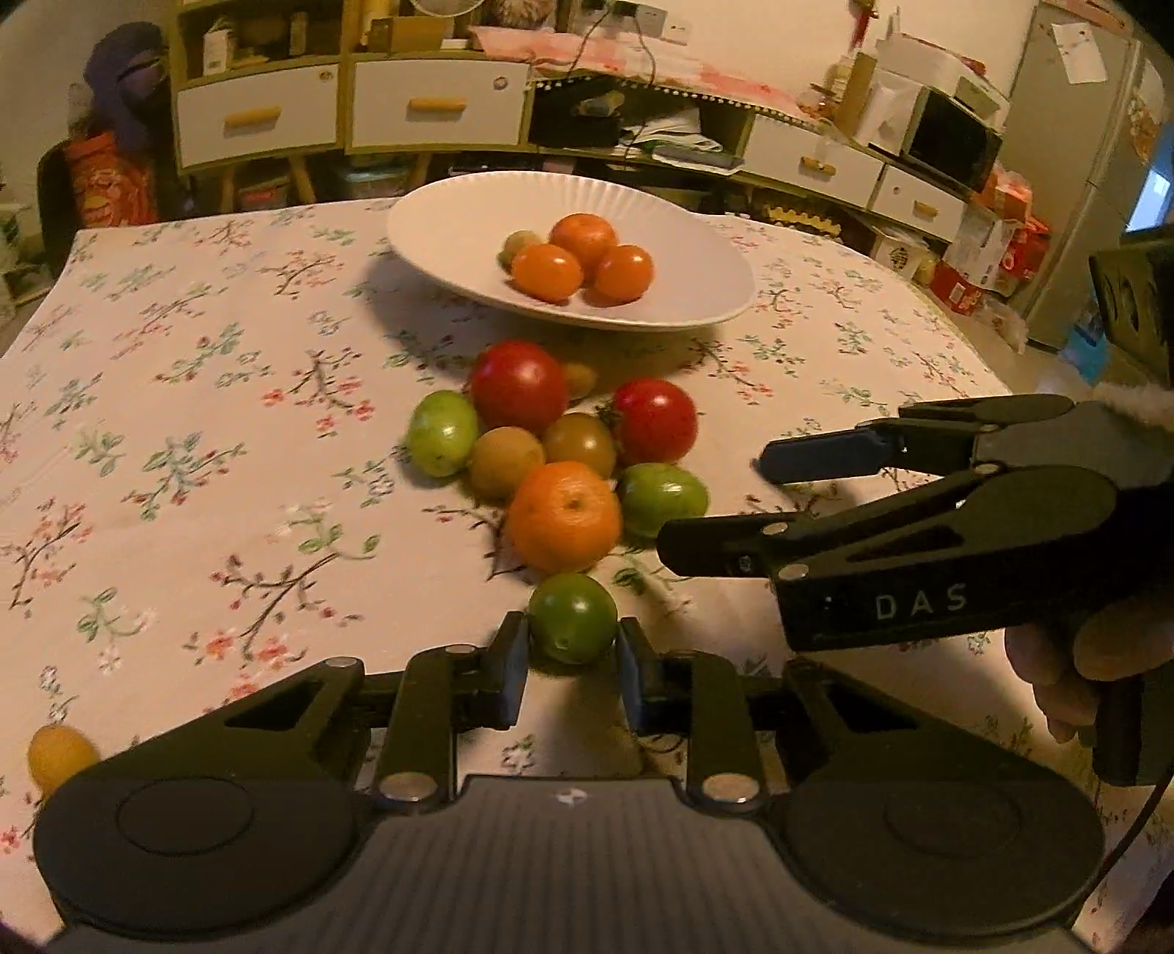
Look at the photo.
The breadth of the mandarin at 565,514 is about 3.5 cm.
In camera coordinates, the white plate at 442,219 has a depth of 28.5 cm.
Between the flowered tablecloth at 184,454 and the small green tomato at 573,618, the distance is 17.3 cm.
